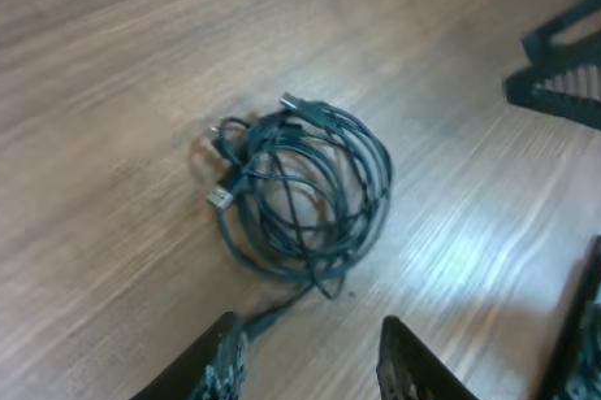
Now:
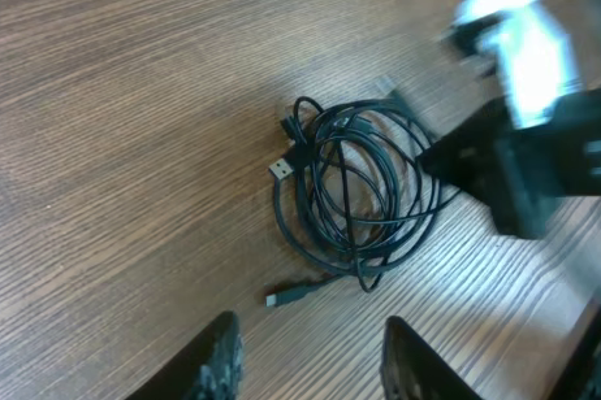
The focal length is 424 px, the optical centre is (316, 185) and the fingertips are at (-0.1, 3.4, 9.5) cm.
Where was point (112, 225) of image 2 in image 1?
[73, 275]
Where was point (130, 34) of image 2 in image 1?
[68, 83]
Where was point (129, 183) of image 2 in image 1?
[84, 231]
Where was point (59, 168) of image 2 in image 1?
[9, 227]
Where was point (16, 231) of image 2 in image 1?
out of view
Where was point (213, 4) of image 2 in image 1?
[149, 43]
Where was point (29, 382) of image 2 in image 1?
out of view
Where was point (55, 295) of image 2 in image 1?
[21, 355]
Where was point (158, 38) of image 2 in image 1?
[95, 84]
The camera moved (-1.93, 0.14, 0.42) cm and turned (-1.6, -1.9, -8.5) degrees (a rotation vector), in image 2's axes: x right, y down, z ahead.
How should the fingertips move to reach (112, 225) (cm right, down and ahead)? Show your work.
Same point in image 1: (73, 275)
Lens distortion: small
With the camera's turn undone = (73, 275) rotated by (1.6, 1.9, 8.5) degrees = (83, 226)
Shift in x = 83 − 112 = -29 px
Pixels from centre = 83 − 316 = -233 px
Depth = (focal length × move right − pixels from centre × move ahead) ÷ shift = (424 × (-1.93) − (-233) × 0.42) ÷ (-29) = (-818.32 − (-97.86)) ÷ (-29) = -720.46 ÷ (-29) = 24.8 cm
Right of the camera ≈ -12.1 cm
Down from the camera ≈ 2.4 cm
From the fingertips = (right, down, depth) − fingertips = (-12.1, 2.4, 24.8) − (-0.1, 3.4, 9.5) = (-12.0, -1.0, 15.3) cm
If I closed now, would that point be between the fingertips? no
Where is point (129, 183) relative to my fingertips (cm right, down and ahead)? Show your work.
Same point in image 1: (84, 231)
Lens distortion: small
With the camera's turn undone = (84, 231) rotated by (1.6, 1.9, 8.5) degrees = (99, 185)
Shift in x = 99 − 129 = -30 px
Pixels from centre = 99 − 316 = -217 px
Depth = (focal length × move right − pixels from centre × move ahead) ÷ shift = (424 × (-1.93) − (-217) × 0.42) ÷ (-30) = (-818.32 − (-91.14)) ÷ (-30) = -727.18 ÷ (-30) = 24.2 cm
Right of the camera = (x − centre x) × depth ÷ focal length = (129 − 316) × 24.2 ÷ 424 = -10.7 cm
Down from the camera = (y − centre y) × depth ÷ focal length = (183 − 185) × 24.2 ÷ 424 = -0.1 cm
From the fingertips = (right, down, depth) − fingertips = (-10.7, -0.1, 24.2) − (-0.1, 3.4, 9.5) = (-10.6, -3.5, 14.7) cm
If I closed now, would that point be between the fingertips? no
